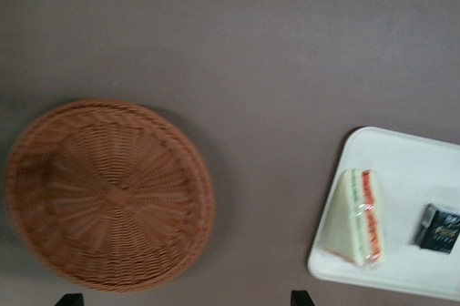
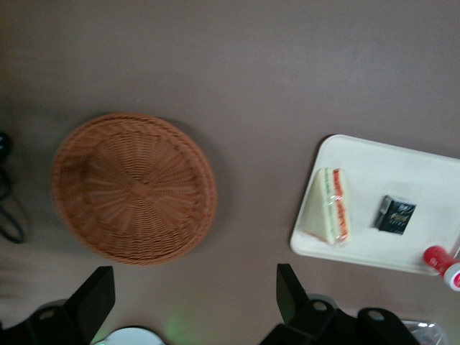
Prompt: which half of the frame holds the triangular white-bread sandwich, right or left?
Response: right

